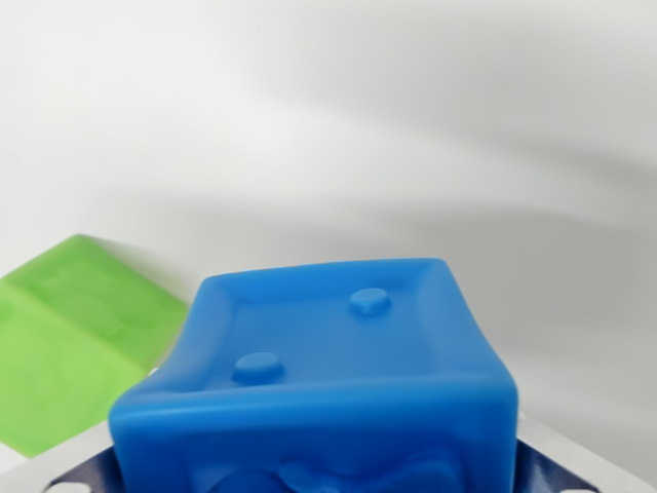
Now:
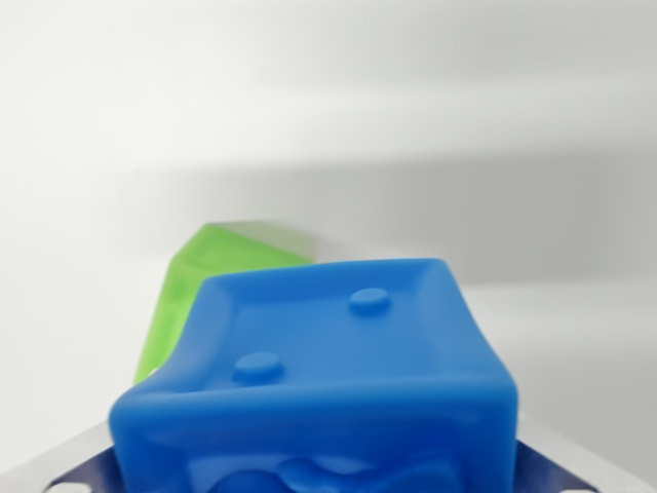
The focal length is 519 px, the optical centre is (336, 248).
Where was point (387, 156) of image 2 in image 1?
[295, 223]
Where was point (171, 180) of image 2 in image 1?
[53, 180]
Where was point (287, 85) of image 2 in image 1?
[207, 119]
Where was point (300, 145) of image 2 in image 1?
[205, 184]
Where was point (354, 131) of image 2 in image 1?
[267, 188]
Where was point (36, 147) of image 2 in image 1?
out of view
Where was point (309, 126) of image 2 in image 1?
[220, 168]
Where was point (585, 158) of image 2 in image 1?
[492, 283]
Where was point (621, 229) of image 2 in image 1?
[509, 361]
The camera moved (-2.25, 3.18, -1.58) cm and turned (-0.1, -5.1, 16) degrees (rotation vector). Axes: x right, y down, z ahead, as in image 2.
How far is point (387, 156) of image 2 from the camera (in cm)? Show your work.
In image 1: (295, 223)
Lens distortion: small
Corrected for the turn = (295, 223) rotated by (0.1, 5.1, -16) degrees = (335, 228)
Shift in y = 228 - 156 = 72 px
Pixels from centre = 228 - 248 = -20 px
Depth = (focal length * move down - pixels from centre * move ahead) / shift = (519 * 3.18 - (-20) * (-1.58)) / 72 = (1650.42 - 31.6) / 72 = 1618.82 / 72 = 22.5 cm
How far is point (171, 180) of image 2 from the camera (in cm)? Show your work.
In image 1: (53, 180)
Lens distortion: small
Corrected for the turn = (53, 180) rotated by (0.1, 5.1, -16) degrees = (102, 253)
Shift in y = 253 - 180 = 73 px
Pixels from centre = 253 - 248 = 5 px
Depth = (focal length * move down - pixels from centre * move ahead) / shift = (519 * 3.18 - 5 * (-1.58)) / 73 = (1650.42 - (-7.9)) / 73 = 1658.32 / 73 = 22.7 cm
